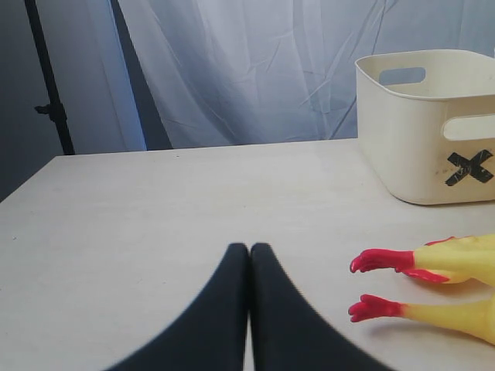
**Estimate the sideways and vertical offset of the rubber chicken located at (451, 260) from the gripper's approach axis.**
right by 18.8 cm; down by 13.5 cm

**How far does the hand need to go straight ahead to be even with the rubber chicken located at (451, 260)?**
20.5 cm

